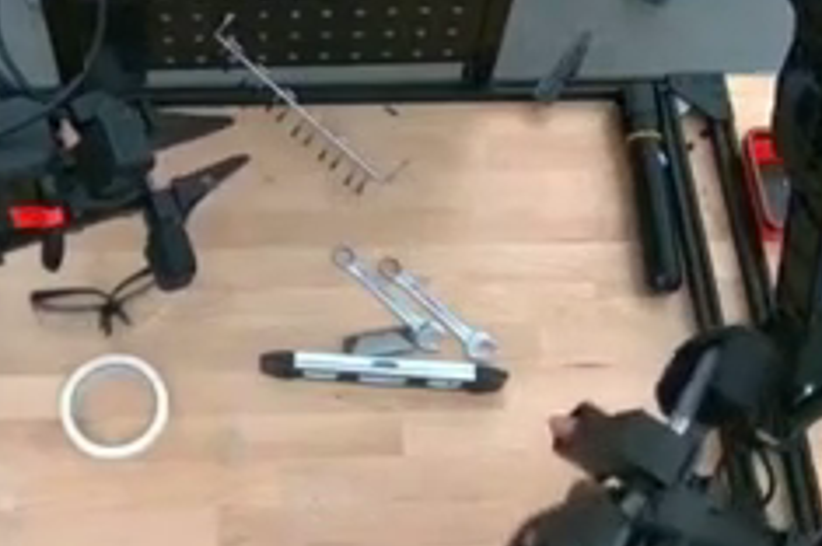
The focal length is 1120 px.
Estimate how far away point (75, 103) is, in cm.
79.8
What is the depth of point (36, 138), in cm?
75.5
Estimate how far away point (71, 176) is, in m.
0.828
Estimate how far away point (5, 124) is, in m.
0.759
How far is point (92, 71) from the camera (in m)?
0.857
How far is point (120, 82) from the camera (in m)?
0.853
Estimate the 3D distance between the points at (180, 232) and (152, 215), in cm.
3.9
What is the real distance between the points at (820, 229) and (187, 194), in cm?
46.6
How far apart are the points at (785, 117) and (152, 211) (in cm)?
45.4
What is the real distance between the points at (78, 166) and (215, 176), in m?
0.106
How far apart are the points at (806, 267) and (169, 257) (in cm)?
48.4
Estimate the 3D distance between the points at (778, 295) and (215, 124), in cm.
47.2
